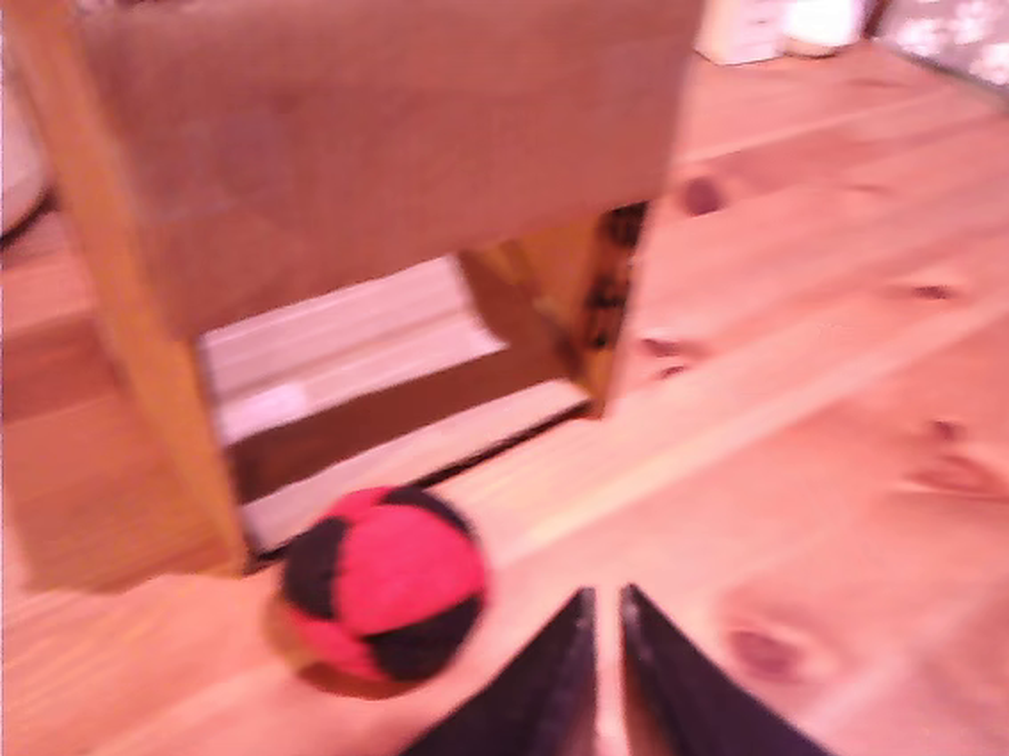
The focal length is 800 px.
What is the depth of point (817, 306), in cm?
40.1
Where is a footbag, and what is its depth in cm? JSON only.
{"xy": [383, 584], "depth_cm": 21.6}
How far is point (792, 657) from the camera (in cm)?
26.4
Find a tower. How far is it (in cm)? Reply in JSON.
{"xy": [358, 144], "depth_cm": 17.6}
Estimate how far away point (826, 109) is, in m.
0.564
